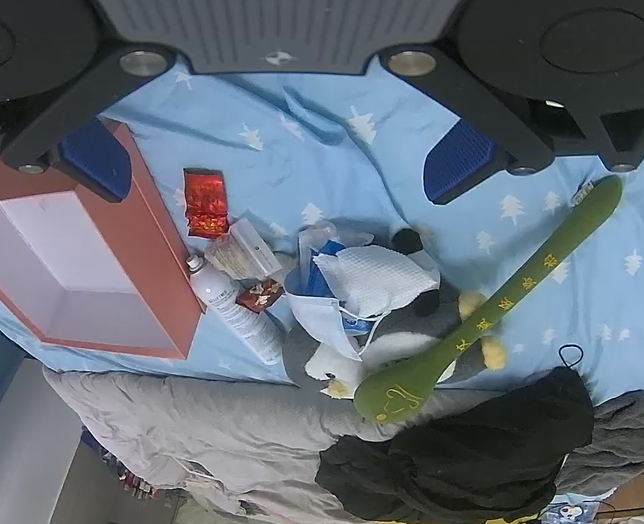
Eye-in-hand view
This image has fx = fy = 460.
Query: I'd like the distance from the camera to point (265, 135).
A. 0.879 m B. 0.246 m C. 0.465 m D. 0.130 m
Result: C. 0.465 m
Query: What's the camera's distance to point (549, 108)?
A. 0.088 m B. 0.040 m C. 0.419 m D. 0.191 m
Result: A. 0.088 m
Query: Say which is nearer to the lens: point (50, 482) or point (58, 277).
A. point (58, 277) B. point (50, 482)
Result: A. point (58, 277)
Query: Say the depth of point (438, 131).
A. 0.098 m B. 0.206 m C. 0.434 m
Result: C. 0.434 m
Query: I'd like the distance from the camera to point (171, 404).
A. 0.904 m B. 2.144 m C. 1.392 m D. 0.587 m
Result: A. 0.904 m
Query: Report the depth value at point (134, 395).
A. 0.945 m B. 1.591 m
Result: A. 0.945 m
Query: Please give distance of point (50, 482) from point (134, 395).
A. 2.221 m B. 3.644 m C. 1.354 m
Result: C. 1.354 m
